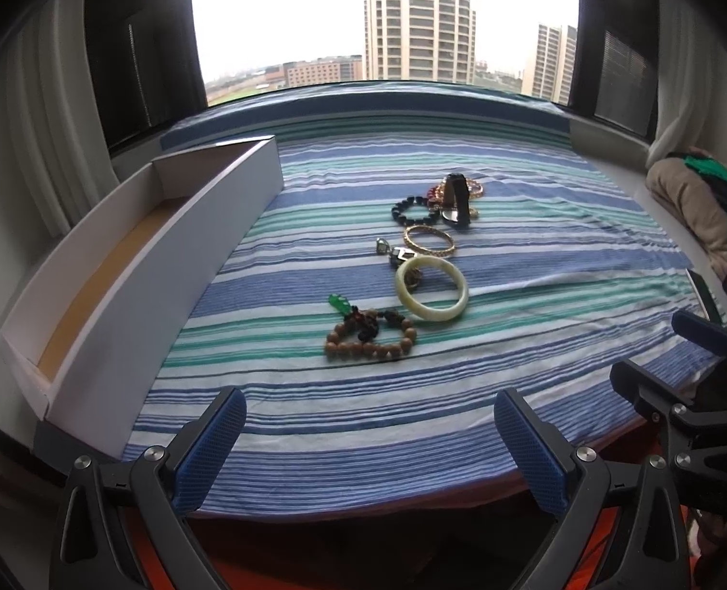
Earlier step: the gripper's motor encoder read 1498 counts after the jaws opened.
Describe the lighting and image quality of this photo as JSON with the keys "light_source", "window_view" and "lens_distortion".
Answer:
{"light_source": "daylight from the window", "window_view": "very bright sky", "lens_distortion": "strong wide-angle curving"}
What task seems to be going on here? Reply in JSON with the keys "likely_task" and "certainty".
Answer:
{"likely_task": "picking up bracelets and other jewellery from the cloth, perhaps to put them in the box", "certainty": "moderate"}
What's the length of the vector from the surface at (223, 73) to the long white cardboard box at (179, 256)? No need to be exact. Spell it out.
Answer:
seventy-four centimetres
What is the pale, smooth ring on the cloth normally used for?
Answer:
It looks like a bangle, which is worn around the wrist as jewellery.
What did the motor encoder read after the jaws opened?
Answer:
1498 counts
